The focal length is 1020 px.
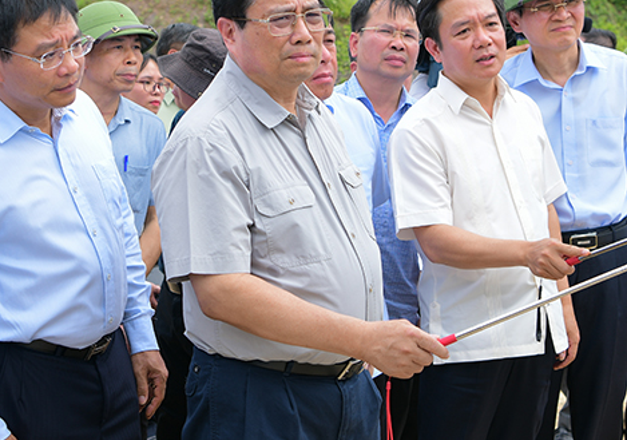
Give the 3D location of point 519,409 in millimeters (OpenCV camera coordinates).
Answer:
(675, 622, 3331)

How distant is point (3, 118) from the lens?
9.18 feet

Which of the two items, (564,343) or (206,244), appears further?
(564,343)

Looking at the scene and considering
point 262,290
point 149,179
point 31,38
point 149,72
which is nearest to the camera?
point 262,290

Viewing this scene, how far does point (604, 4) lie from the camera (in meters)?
21.3

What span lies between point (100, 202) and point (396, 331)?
1.03 meters

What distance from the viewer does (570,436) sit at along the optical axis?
590 centimetres

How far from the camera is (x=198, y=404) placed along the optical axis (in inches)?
98.7

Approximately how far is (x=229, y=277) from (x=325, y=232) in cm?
29

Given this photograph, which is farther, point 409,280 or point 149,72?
point 149,72

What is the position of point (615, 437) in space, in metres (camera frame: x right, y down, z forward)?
(1.10, 0.79, 3.67)

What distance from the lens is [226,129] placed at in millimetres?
2450

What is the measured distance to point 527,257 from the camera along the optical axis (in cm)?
298

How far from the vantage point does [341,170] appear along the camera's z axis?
2644 millimetres

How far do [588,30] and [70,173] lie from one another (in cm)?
406

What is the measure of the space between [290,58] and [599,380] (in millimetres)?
1805

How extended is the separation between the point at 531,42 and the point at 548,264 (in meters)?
1.20

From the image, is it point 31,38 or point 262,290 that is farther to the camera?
point 31,38

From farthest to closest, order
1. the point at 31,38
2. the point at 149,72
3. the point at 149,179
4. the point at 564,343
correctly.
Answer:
the point at 149,72
the point at 149,179
the point at 564,343
the point at 31,38

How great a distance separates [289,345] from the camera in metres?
2.38

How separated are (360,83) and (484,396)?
5.45 ft

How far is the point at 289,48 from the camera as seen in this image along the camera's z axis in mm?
2528

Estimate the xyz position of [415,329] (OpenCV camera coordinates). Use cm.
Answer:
(24, 25, 236)
